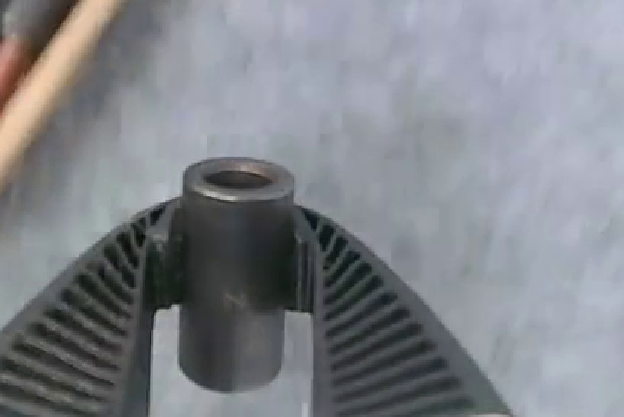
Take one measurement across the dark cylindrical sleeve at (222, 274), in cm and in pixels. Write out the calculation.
True size: about 2.1 cm
Opposite edges: (172, 273), (297, 276)
Apparent size = sqrt((297 - 172)^2 + (276 - 273)^2) = 125 px
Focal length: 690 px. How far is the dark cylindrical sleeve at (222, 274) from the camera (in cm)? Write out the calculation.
Depth = focal length * true size / apparent size = 690 * 2.1 / 125 = 11.6 cm
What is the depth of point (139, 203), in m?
0.201
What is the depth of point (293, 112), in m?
0.230
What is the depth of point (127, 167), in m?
0.203
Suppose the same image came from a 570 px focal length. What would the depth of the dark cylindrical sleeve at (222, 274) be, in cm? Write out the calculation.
Depth = focal length * true size / apparent size = 570 * 2.1 / 125 = 9.6 cm
